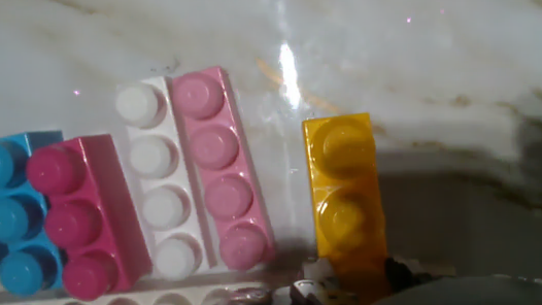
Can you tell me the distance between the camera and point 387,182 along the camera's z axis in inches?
11.65

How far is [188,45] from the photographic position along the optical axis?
0.300m

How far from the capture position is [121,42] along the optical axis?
0.996ft

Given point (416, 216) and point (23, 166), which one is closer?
point (23, 166)

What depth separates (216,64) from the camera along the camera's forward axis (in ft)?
0.981

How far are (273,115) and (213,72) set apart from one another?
47mm

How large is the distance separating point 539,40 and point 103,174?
0.275m

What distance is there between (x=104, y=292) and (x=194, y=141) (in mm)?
100

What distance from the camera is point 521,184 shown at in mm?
289

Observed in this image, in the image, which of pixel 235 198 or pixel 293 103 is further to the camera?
pixel 293 103

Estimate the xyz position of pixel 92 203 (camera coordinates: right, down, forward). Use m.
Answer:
(-0.104, 0.030, 0.273)

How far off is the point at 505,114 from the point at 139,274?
0.816 feet

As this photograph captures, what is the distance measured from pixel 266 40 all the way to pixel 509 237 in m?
0.197

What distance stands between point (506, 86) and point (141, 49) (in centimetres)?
22.8

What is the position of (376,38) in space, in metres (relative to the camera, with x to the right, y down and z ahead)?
(0.065, -0.070, 0.289)

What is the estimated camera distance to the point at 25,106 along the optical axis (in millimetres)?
312

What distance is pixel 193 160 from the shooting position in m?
0.270

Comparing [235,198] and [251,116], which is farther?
[251,116]

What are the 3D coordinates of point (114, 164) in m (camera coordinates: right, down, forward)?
(-0.101, 0.008, 0.303)

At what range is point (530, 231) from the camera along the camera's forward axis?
0.291 metres

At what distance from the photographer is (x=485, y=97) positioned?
28.6cm
